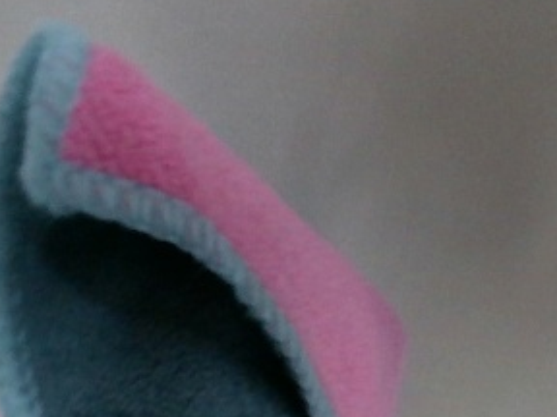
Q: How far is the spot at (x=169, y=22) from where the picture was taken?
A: around 404 mm
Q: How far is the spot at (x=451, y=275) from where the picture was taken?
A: around 500 mm
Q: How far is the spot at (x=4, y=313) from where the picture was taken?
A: around 117 mm
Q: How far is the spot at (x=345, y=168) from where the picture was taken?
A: around 455 mm
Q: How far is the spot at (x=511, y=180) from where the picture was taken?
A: around 464 mm
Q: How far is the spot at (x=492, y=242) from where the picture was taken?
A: around 488 mm
